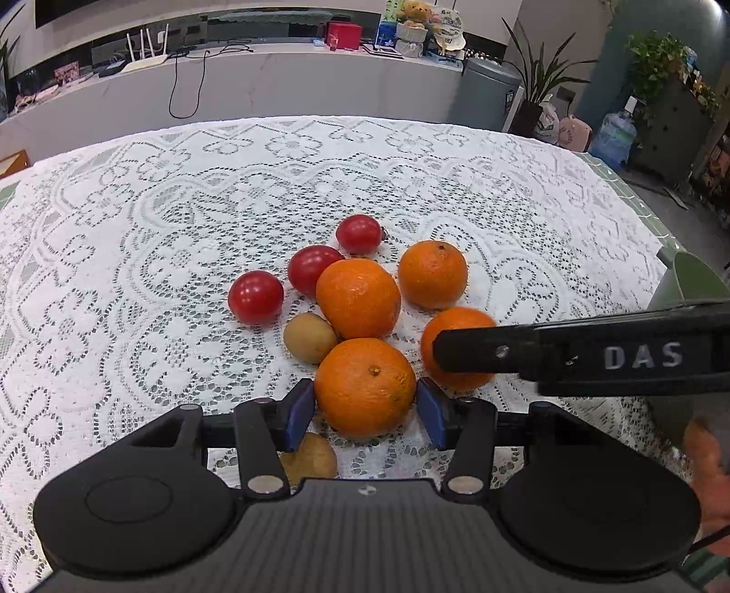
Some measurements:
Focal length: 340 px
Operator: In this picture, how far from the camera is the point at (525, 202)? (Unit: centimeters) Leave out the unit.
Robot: 33.2
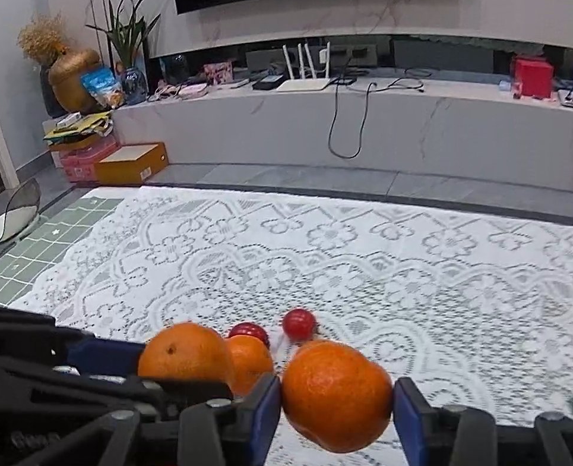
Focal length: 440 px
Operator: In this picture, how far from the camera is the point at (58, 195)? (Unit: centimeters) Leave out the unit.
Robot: 206.4
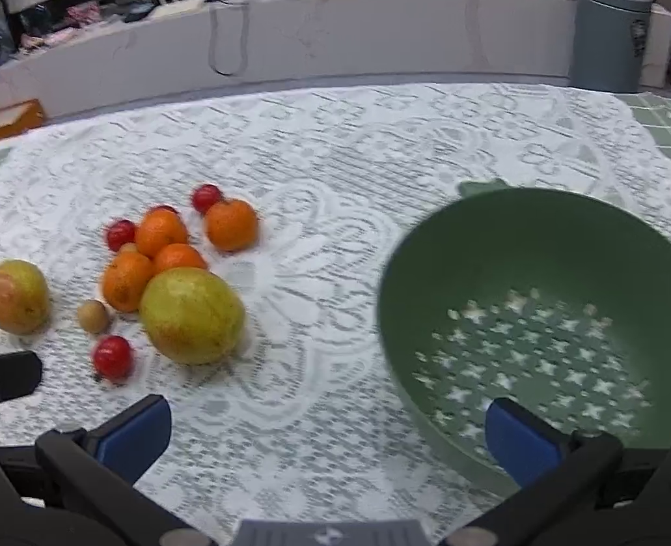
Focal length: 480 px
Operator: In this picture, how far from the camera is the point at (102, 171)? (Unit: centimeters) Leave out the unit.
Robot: 53.6
